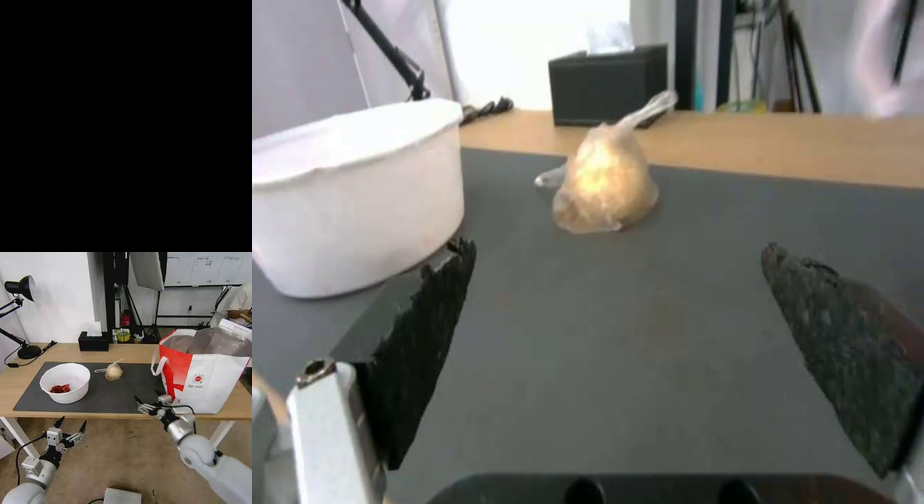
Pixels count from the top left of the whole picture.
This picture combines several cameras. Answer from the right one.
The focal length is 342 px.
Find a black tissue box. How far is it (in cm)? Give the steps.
Location: (608, 84)
Edge pixels: (551, 93), (667, 80)
Span in pixels = √((667 − 551)² + (93 − 80)²) = 117 px
Physical span ≈ 22.7 cm
Depth = focal length × physical span / span in pixels = 342 × 22.7 / 117 = 66.4 cm
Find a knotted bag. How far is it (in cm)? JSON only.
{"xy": [606, 179], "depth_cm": 34.1}
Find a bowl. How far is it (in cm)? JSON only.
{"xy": [356, 189], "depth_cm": 27.2}
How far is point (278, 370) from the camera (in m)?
0.267
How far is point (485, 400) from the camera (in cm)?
22.8
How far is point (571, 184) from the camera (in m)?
0.359
